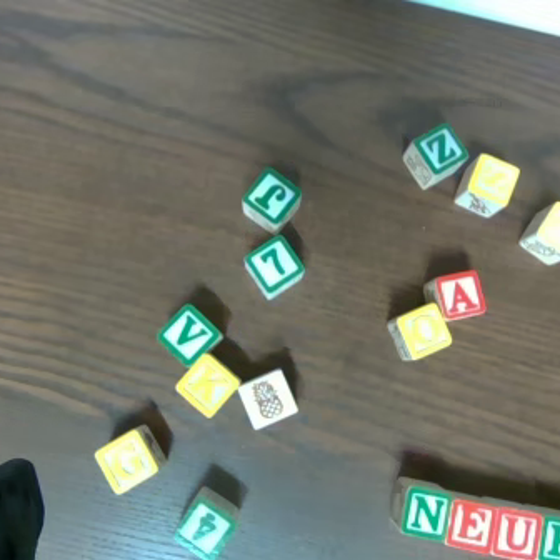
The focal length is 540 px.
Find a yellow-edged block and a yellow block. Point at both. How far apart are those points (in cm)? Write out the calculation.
Yellow-edged block: pixel (130, 457), depth ≈ 33.6 cm
Yellow block: pixel (207, 384), depth ≈ 34.3 cm
Offset in the image plane ≈ 6.5 cm
Depth offset = 34.3 − 33.6 = 0.7 cm
Total distance = √(offset in the image plane² + depth offset²) = √(6.5² + 0.7²) = 6.5 cm
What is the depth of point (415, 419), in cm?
37.9
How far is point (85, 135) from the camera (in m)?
0.390
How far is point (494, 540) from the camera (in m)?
0.342
